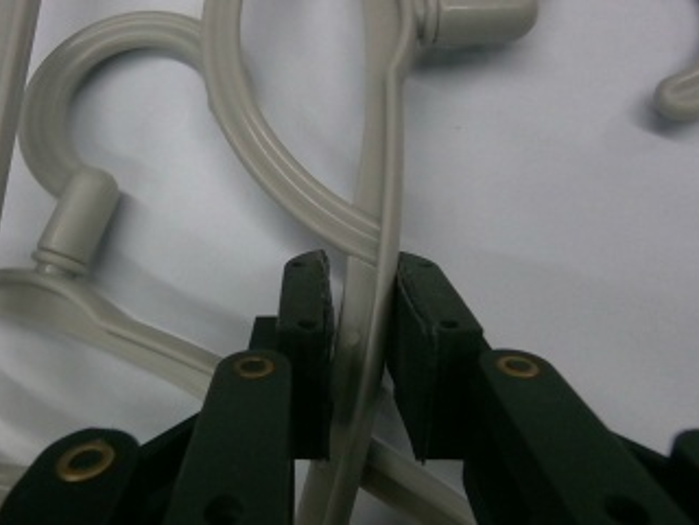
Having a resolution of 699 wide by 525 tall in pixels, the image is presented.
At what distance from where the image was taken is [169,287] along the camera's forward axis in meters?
0.12

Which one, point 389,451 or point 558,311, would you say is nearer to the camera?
point 389,451

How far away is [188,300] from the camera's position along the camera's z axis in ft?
0.39

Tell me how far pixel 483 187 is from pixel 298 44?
65mm

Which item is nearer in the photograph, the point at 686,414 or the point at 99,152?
the point at 686,414

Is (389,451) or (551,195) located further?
(551,195)

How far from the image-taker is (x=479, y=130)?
12.0cm

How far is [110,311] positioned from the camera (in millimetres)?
109

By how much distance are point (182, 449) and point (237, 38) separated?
8.1 cm

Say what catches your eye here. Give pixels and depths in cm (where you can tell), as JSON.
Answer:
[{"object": "curved hook", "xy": [293, 191], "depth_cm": 9.0}, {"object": "thin hanger bar", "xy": [352, 370]}]

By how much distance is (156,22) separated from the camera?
0.427ft

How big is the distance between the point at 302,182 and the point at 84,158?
3.18 inches

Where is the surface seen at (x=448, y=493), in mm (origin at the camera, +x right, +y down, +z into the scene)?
(16, 39, 80)

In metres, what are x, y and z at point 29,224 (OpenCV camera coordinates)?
(-0.091, -0.011, 0.129)

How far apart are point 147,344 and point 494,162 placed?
3.68 inches

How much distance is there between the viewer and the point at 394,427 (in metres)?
0.09

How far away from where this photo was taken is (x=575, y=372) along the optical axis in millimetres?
105

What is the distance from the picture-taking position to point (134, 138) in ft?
0.43
